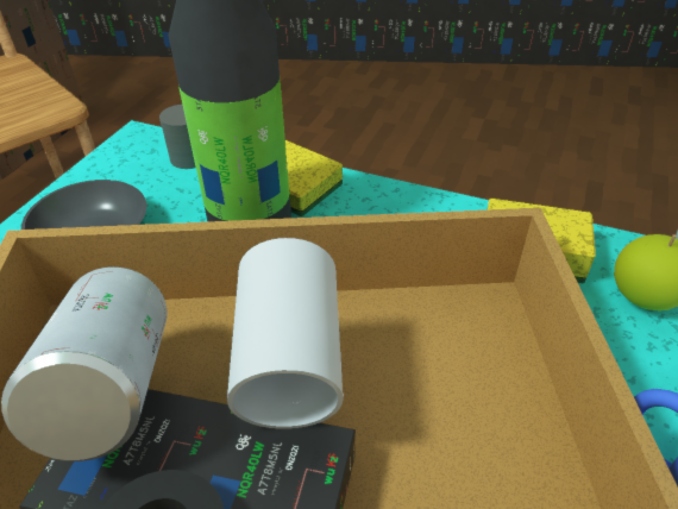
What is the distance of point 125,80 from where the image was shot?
96.89 inches

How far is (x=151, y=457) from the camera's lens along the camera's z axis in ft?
1.14

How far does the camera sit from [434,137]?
2127 mm

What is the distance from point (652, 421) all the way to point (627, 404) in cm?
9.9

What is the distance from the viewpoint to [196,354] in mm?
446

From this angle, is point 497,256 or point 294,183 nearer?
point 497,256

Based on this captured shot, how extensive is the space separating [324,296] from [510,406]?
0.522ft

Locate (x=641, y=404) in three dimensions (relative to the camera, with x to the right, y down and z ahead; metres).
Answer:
(0.175, 0.087, 0.340)

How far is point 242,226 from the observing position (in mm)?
444

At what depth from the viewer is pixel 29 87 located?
144.0 centimetres

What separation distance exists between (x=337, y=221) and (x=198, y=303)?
0.445 ft

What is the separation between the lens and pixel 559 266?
1.342 feet

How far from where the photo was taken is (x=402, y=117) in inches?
87.87

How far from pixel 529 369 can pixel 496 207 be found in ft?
0.51

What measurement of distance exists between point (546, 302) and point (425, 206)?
0.606 feet

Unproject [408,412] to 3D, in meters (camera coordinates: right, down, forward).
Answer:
(0.048, 0.109, 0.408)

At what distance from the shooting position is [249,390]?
0.36 meters

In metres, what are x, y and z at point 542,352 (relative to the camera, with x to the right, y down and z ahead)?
(0.152, 0.073, 0.440)

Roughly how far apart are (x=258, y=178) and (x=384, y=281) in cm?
13.1
